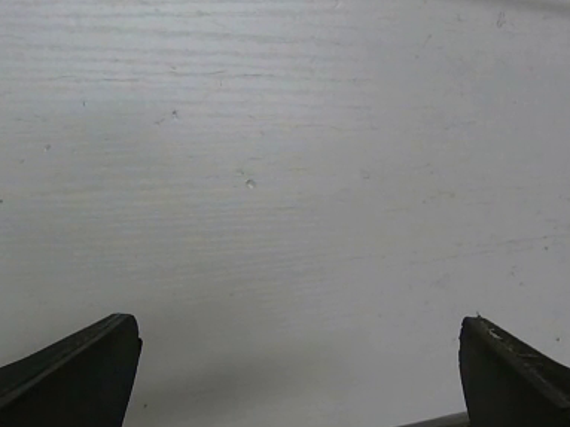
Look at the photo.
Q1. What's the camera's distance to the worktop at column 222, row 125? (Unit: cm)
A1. It's roughly 25.1 cm from the lens.

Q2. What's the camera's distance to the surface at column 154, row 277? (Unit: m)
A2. 0.252 m, roughly.

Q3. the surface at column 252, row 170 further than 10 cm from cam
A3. Yes

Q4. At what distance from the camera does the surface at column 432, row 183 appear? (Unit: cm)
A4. Roughly 28.2 cm from the viewpoint.

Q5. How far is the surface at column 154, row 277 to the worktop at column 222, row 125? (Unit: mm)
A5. About 71 mm.

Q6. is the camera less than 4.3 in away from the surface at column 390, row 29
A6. No

